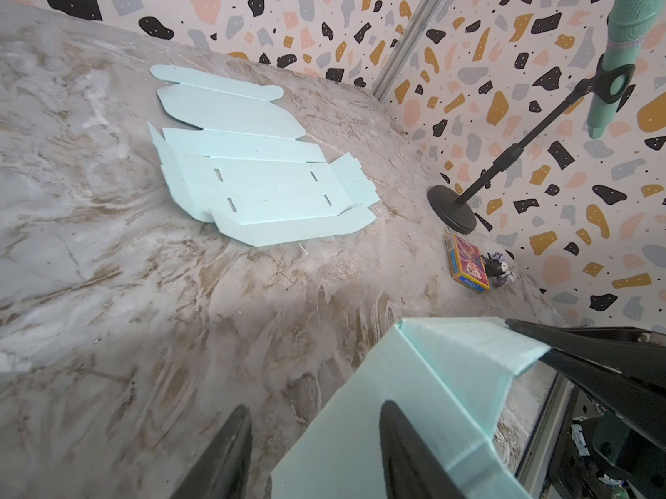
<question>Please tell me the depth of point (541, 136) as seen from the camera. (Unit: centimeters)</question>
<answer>62.4 cm</answer>
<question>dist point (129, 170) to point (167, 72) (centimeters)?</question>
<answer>19.5 cm</answer>
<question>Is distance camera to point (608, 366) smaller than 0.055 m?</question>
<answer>no</answer>
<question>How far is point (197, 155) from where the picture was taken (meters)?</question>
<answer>0.323 m</answer>
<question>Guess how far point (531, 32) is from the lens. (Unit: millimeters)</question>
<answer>610 mm</answer>
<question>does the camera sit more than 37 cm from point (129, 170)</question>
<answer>no</answer>
